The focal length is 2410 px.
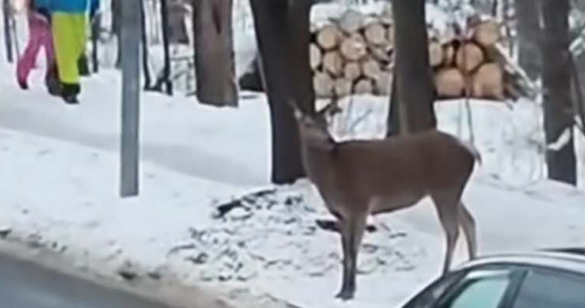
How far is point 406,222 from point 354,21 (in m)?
16.7

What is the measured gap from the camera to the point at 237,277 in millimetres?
18432

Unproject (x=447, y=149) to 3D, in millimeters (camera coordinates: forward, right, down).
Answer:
(18674, 1200, -36)

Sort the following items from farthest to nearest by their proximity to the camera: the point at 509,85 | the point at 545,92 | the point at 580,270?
1. the point at 509,85
2. the point at 545,92
3. the point at 580,270

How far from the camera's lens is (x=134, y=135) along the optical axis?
68.3ft

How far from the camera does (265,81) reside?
21.9 m

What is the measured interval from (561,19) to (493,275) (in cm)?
2192

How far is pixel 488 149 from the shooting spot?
3855cm

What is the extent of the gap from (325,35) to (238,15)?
44.1 ft

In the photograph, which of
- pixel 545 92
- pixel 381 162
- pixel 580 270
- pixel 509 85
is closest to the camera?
pixel 580 270

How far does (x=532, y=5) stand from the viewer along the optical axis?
134ft

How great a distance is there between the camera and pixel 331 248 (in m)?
19.1

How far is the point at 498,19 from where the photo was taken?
40460 millimetres

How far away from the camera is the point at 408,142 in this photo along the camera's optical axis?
18529 mm

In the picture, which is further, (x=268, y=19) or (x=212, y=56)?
(x=212, y=56)

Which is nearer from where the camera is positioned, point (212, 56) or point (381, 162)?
point (381, 162)

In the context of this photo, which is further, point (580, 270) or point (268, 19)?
point (268, 19)

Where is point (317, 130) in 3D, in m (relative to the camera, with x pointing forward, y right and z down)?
(18.38, 0.19, -0.18)

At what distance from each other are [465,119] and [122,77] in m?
17.1

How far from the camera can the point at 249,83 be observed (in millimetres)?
36809

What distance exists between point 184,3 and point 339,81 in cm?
1525

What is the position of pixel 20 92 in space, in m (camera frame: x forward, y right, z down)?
(26.99, -3.04, -0.68)

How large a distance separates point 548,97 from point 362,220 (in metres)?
14.7
